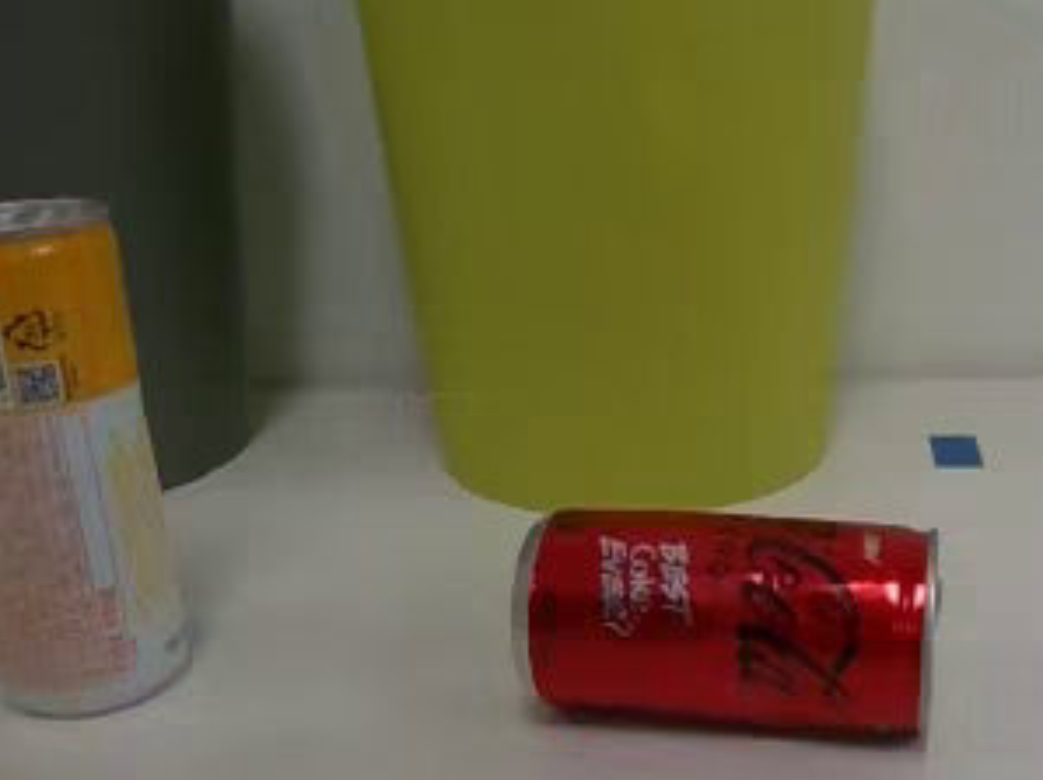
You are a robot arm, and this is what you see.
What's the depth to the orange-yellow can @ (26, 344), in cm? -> I'd say 33.6 cm.
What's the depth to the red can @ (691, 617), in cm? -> I'd say 33.8 cm.
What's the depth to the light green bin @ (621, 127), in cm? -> I'd say 44.3 cm.
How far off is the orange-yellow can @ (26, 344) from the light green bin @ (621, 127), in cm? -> Estimated: 19.9 cm.
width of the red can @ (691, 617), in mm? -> 52 mm, roughly.
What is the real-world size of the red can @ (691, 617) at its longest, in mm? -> I'd guess 104 mm.
